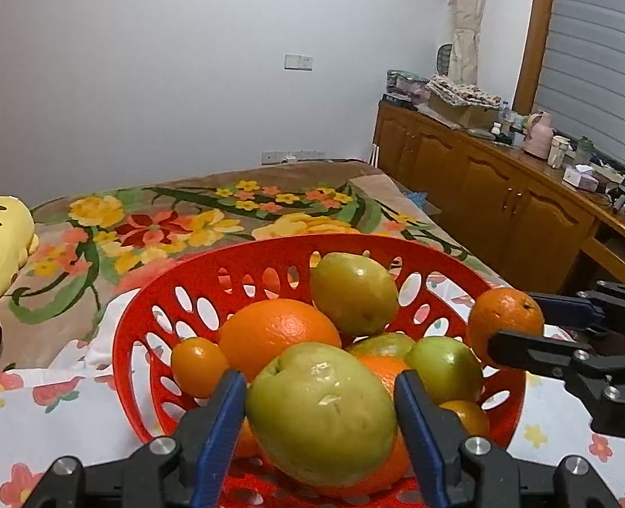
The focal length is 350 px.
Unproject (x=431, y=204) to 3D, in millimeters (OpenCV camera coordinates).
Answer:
(657, -283, 1856)

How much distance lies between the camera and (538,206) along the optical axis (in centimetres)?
123.3

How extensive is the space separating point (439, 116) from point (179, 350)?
73.07 inches

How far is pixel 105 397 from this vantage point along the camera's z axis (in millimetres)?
226

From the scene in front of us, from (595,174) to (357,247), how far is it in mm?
1539

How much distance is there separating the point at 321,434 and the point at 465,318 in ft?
1.029

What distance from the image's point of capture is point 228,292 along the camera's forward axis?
266 mm

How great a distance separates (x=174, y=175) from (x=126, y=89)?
1.950 ft

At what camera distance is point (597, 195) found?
1114 millimetres

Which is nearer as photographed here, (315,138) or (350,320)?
(350,320)

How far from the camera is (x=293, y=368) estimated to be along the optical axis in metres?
0.108

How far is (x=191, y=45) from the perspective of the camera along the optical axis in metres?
1.519

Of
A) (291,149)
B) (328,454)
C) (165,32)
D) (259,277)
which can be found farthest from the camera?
(291,149)

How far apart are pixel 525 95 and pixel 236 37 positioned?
5.218ft

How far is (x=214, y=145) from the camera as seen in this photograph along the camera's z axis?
6.224ft

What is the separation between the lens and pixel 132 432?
20.7 centimetres

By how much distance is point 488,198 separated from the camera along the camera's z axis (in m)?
1.482

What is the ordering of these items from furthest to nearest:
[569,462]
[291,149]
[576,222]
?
[291,149] > [576,222] > [569,462]

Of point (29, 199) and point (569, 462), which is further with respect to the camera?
point (29, 199)

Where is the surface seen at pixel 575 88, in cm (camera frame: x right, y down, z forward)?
(135.0, -91.7, 129.8)

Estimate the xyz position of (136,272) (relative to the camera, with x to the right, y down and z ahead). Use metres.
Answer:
(-0.437, 0.037, 0.793)

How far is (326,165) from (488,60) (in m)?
1.322

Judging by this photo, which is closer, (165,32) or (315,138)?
(165,32)
